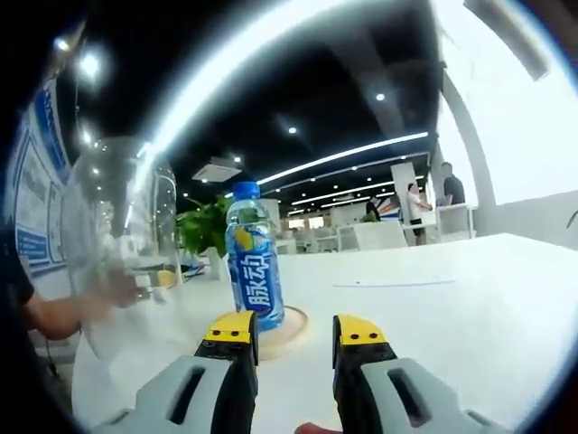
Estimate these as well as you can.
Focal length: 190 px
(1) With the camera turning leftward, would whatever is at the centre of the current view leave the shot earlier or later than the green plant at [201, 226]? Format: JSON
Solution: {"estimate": "earlier"}
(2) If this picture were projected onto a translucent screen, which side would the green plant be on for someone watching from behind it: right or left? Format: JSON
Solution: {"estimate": "right"}
